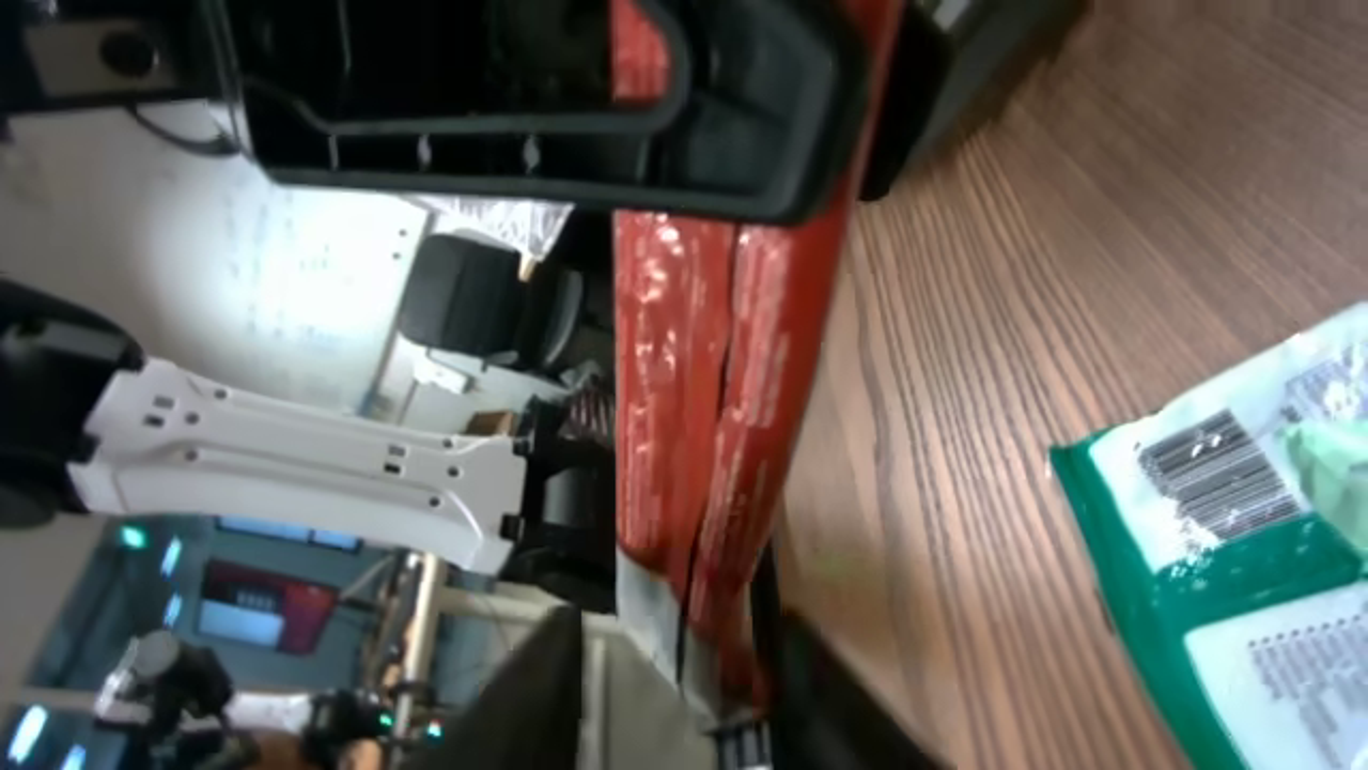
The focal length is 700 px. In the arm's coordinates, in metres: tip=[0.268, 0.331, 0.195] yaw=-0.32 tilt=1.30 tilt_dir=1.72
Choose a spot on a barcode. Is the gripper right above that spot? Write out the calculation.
Barcode: pixel (1208, 469)
Spot straight below the gripper: (675, 638)
Error right in the image ≈ 0.004 m
Error up in the image ≈ 0.077 m
Image right, in the arm's axes = (cos(yaw), sin(yaw)) = (cos(-0.32), sin(-0.32)) = (0.949, -0.315)
Image up, in the arm's axes = (-sin(yaw), cos(yaw)) = (0.315, 0.949)
Move = error right × image right + error up × image up = 0.004 × (0.949, -0.315) + 0.077 × (0.315, 0.949) = (0.028, 0.072) m
Target = tip + move = (0.268, 0.331) + (0.028, 0.072) = (0.296, 0.403) m
Length of the move = √(0.028² + 0.072²) = 0.077 m
Lined up (within 0.02 m)? 0.077 ≥ 0.02, so no
